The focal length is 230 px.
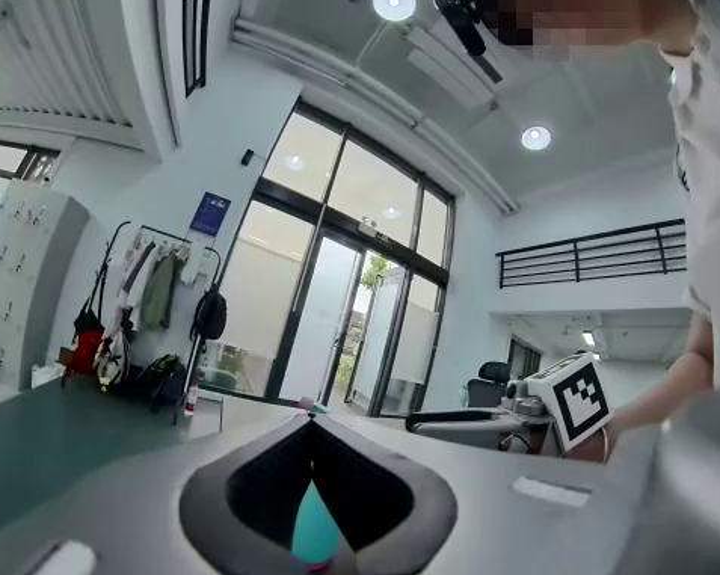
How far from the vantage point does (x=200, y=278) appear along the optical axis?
182.4 cm

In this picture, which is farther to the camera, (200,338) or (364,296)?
(364,296)

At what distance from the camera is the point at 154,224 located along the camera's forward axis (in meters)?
1.61

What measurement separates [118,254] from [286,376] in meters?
2.19

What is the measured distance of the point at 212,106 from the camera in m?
1.97

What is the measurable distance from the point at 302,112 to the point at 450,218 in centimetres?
322.2

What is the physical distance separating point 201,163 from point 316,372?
2783 millimetres

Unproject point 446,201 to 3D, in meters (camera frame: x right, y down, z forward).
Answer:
(1.750, -1.718, 4.472)

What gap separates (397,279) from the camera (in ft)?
11.87

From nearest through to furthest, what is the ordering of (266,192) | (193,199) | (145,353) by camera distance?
(145,353), (193,199), (266,192)

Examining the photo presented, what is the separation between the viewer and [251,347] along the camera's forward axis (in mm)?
2329

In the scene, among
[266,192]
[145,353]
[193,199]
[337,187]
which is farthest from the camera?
[337,187]

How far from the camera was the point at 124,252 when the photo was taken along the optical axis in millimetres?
1289

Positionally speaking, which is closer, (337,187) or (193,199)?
(193,199)

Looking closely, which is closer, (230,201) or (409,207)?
(230,201)

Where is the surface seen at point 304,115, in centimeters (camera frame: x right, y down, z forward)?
(-73.7, -264.5, 298.0)

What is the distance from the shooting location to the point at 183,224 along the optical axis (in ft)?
5.80

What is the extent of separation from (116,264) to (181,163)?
125.5 centimetres

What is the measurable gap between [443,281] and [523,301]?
1590 mm

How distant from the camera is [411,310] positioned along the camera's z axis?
11.837 feet

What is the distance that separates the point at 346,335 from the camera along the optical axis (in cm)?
302.7

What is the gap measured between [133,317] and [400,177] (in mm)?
4180

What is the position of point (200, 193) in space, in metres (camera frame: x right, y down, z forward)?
(-1.569, -0.993, 1.876)
